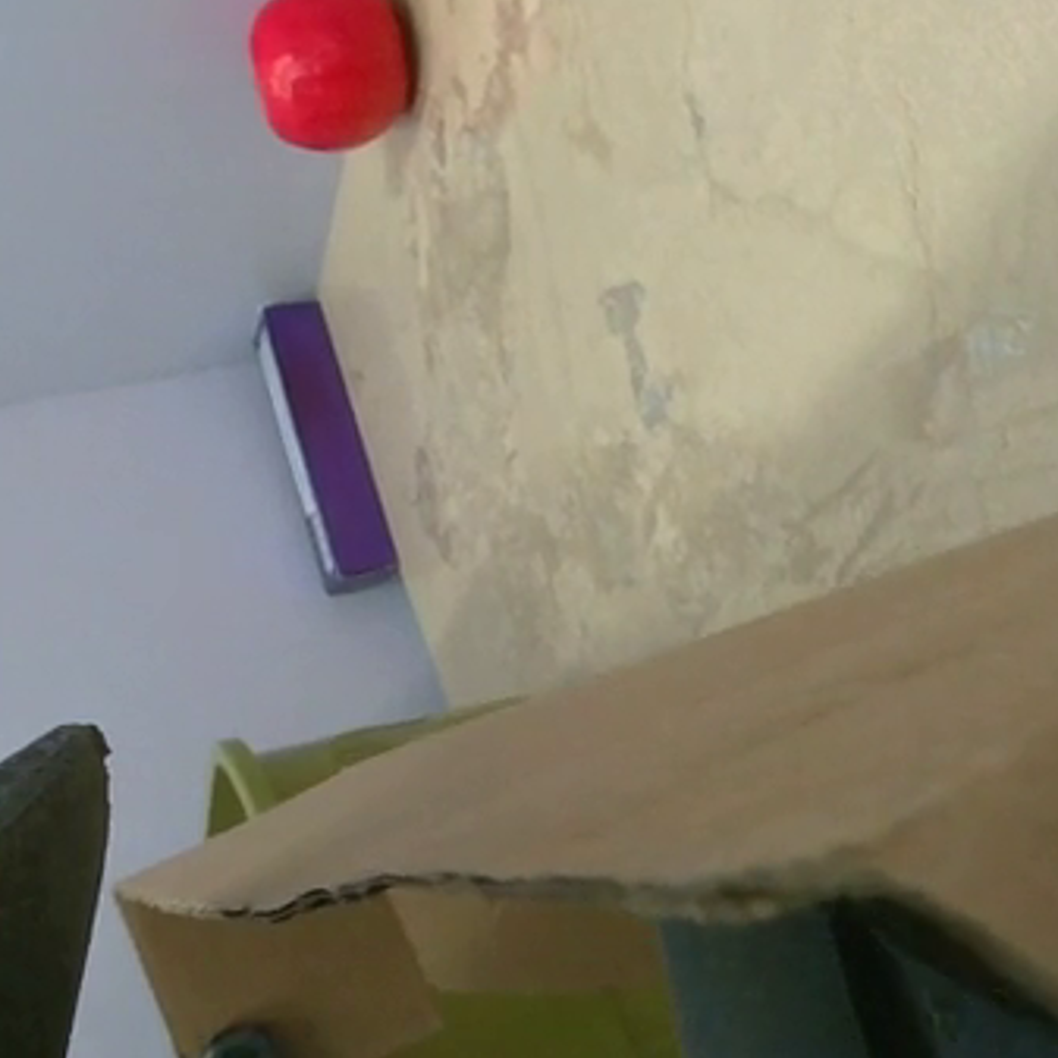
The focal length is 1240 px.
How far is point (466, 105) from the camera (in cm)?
53.2
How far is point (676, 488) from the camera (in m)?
0.447
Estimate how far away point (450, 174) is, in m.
0.564
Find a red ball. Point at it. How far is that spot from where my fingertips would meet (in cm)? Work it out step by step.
Where the fingertips would meet: at (368, 755), depth ≈ 14.9 cm
Red ball: at (331, 54), depth ≈ 54.7 cm
Forward = object depth − fingertip depth = 54.7 − 14.9 = 39.8 cm
Right of the fingertips ≈ -2.0 cm
Down from the fingertips ≈ -26.3 cm
Straight-line distance = √(forward² + right² + down²) = √(39.8² + (-2.0)² + (-26.3)²) = 47.7 cm
